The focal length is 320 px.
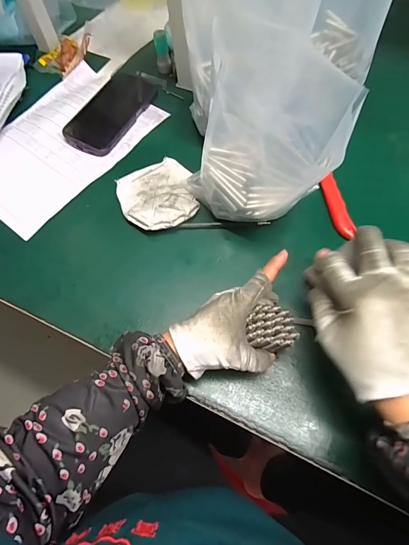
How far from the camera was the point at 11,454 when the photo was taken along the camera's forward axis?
0.834ft

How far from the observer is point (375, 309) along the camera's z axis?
24.2cm

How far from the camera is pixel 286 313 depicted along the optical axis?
0.318 meters

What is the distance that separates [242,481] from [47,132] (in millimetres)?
795

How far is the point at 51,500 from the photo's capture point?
0.259 metres

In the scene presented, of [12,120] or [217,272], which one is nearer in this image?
[217,272]

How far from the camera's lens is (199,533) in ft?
0.807

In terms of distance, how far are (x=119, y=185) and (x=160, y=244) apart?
0.385 feet

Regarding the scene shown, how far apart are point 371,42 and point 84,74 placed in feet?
1.526

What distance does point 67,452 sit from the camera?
0.264m

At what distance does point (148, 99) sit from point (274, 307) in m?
0.423

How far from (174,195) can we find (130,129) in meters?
0.171

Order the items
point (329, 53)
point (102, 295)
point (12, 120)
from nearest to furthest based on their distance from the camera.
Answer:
point (102, 295)
point (329, 53)
point (12, 120)

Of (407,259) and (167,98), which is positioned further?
(167,98)

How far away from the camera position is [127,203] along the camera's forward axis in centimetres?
44.3

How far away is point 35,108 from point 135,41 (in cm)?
24.8

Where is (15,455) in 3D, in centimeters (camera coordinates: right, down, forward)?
(-14.8, 14.3, 25.4)

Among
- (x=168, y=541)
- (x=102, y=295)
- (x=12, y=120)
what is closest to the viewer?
(x=168, y=541)

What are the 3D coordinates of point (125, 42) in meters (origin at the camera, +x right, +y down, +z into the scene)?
(-0.156, -0.456, 0.642)

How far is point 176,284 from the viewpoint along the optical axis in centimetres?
39.3

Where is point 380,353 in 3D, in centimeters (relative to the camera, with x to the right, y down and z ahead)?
(12.8, 5.9, 23.7)

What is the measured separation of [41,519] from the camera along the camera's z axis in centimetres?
24.3

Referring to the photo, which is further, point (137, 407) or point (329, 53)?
point (329, 53)
